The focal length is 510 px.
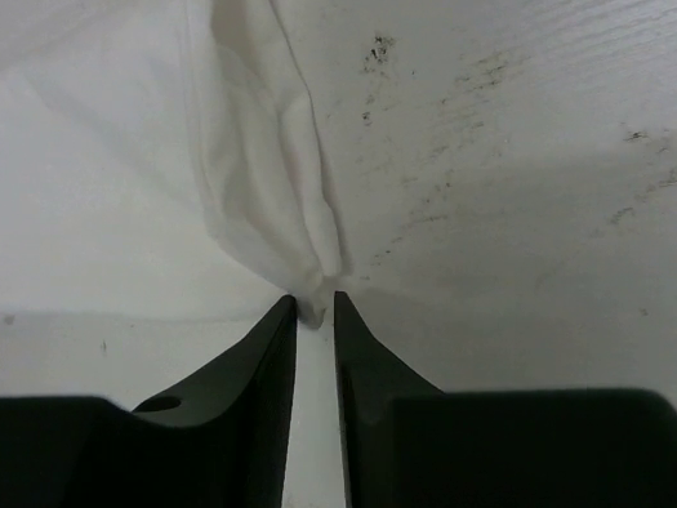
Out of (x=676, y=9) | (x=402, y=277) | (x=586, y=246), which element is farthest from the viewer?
(x=402, y=277)

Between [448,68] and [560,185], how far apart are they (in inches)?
1.62

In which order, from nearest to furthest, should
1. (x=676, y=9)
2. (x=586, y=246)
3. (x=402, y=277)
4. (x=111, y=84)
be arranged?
(x=676, y=9), (x=586, y=246), (x=402, y=277), (x=111, y=84)

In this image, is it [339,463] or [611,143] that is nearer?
[611,143]

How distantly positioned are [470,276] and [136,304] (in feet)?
0.497

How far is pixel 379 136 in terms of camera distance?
5.73 inches

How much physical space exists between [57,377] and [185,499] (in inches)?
10.91

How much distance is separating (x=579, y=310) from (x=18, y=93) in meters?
0.248

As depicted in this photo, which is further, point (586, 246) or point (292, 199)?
point (292, 199)

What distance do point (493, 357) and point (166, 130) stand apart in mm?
130

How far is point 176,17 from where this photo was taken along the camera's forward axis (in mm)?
154

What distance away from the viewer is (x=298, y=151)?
6.15 inches

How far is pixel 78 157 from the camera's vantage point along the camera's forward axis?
8.62 inches

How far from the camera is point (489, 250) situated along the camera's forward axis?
0.450 feet

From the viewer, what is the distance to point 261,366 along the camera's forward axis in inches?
3.64

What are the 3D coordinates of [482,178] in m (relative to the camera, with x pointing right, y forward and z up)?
(0.038, 0.133, 0.020)

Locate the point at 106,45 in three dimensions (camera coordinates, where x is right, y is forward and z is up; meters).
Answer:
(-0.084, 0.178, 0.075)

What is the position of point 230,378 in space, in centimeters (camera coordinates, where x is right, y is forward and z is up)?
(-1.8, 8.7, -2.1)

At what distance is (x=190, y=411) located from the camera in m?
0.070

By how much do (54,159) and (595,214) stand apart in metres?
0.223

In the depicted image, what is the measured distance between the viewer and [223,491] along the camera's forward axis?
57 millimetres

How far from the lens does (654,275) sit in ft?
0.388

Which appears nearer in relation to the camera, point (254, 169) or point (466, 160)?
point (466, 160)
